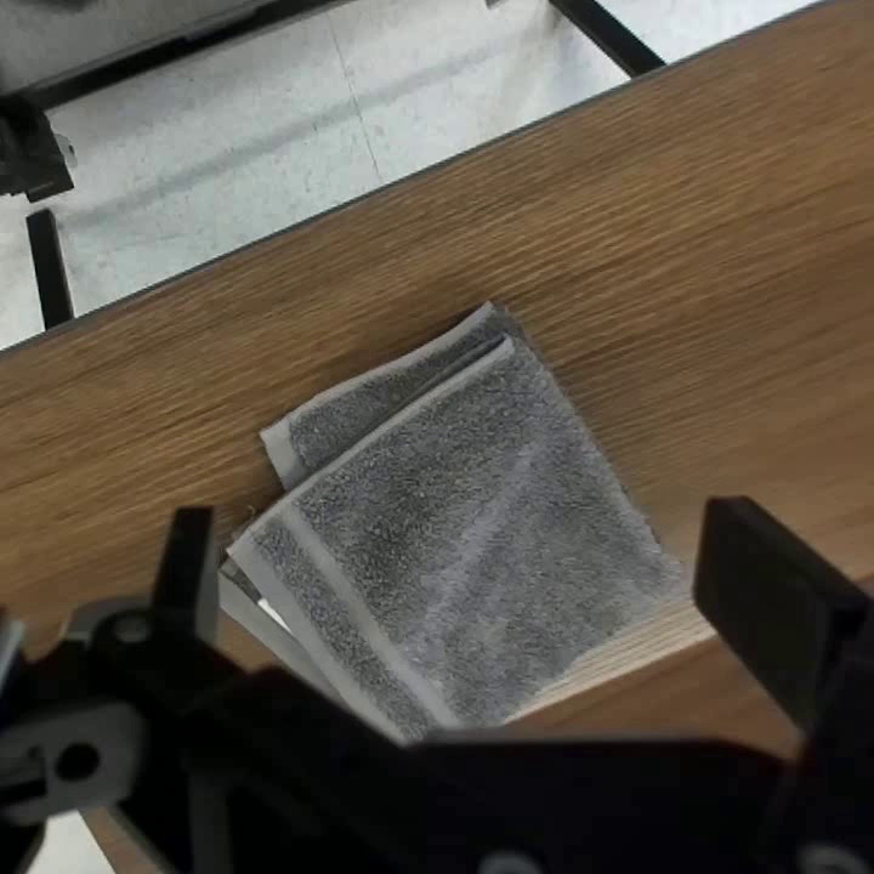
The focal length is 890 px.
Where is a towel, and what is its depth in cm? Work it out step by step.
Location: (453, 556)
Edge pixels: (295, 636), (592, 437)
Size in pixels = √((592 − 295)² + (636 − 437)²) = 358 px
Actual size ≈ 17.3 cm
Distance from the camera = focal length × actual size ÷ size in pixels = 890 × 17.3 ÷ 358 = 43.0 cm
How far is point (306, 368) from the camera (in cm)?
41.5
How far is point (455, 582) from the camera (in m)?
0.444
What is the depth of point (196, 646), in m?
0.114
